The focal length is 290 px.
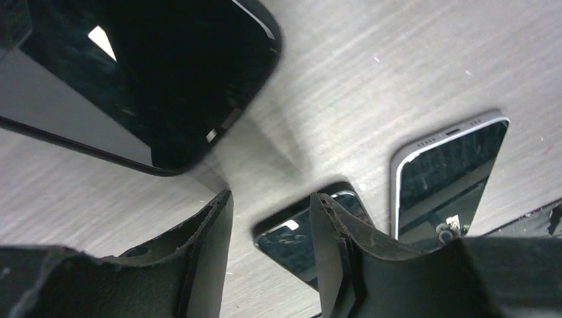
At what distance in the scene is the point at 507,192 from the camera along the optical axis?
241 millimetres

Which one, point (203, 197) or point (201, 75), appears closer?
point (201, 75)

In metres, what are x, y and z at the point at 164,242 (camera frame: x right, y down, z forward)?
(-0.033, 0.023, 0.080)

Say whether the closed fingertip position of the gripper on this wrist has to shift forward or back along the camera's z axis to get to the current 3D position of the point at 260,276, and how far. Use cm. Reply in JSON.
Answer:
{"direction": "forward", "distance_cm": 7.8}

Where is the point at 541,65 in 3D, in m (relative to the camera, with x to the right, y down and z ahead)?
(0.133, -0.048, 0.145)

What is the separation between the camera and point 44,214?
0.128 meters

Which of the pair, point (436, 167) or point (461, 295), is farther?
point (436, 167)

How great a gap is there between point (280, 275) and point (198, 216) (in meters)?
0.156

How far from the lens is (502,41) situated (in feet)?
0.419

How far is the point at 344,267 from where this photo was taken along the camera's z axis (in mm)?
81

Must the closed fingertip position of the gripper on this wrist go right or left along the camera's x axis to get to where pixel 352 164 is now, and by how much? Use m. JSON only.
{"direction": "right", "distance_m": 0.043}

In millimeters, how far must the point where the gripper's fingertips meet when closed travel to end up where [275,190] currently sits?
9

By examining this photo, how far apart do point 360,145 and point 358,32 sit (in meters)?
0.061

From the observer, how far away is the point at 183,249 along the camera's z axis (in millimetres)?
73

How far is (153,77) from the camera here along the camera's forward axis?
0.299 feet

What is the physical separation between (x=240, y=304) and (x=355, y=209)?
0.490 feet

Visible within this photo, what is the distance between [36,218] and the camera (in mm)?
128

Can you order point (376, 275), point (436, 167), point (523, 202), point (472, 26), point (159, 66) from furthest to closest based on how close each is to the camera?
1. point (523, 202)
2. point (436, 167)
3. point (472, 26)
4. point (159, 66)
5. point (376, 275)

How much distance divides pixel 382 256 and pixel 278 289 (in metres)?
0.214

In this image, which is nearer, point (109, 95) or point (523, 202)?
point (109, 95)

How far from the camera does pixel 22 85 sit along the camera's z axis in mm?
83

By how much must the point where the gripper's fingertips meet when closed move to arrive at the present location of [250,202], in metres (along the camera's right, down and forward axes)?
(-0.014, 0.005, 0.011)

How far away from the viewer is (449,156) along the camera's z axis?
167mm

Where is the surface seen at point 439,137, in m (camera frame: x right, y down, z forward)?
(0.088, -0.012, 0.158)

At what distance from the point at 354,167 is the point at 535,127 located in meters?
0.127

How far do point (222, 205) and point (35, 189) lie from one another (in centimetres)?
7.8

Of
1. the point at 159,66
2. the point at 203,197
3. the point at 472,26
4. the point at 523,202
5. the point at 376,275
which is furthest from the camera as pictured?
the point at 523,202
